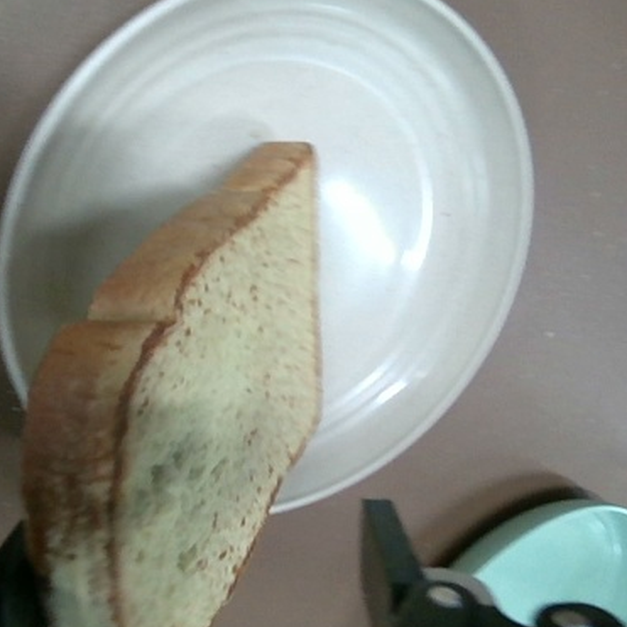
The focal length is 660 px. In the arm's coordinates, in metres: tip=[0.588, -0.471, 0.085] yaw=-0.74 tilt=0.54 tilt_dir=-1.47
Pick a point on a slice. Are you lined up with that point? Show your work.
Slice: at (185, 425)
Spot straight below the gripper: (214, 525)
Gap right in the picture: about -0.009 m
Gap up in the picture: about 0.041 m
Picture right, in the arm's axes = (cos(yaw), sin(yaw)) = (cos(-0.74), sin(-0.74)) = (0.738, -0.674)
Picture up, in the arm's axes = (-sin(yaw), cos(yaw)) = (0.674, 0.738)
Move = gap right * picture right + gap up * picture up = -0.009 * (0.738, -0.674) + 0.041 * (0.674, 0.738) = (0.021, 0.036) m
New position = tip + move = (0.588, -0.471) + (0.021, 0.036) = (0.609, -0.435) m
Distance to move = sqrt(0.021^2 + 0.036^2) = 0.042 m
Lined up (within 0.02 m)? 0.042 >= 0.02, so no
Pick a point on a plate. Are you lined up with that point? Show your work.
Plate: at (453, 137)
Spot straight below the gripper: (214, 525)
Gap right in the picture: about 0.128 m
Gap up in the picture: about 0.068 m
Picture right, in the arm's axes = (cos(yaw), sin(yaw)) = (cos(-0.74), sin(-0.74)) = (0.738, -0.674)
Picture up, in the arm's axes = (-sin(yaw), cos(yaw)) = (0.674, 0.738)
Move = gap right * picture right + gap up * picture up = 0.128 * (0.738, -0.674) + 0.068 * (0.674, 0.738) = (0.140, -0.036) m
New position = tip + move = (0.588, -0.471) + (0.140, -0.036) = (0.728, -0.507) m
Distance to move = sqrt(0.140^2 + (-0.036)^2) = 0.145 m
Lined up (within 0.02 m)? 0.145 >= 0.02, so no
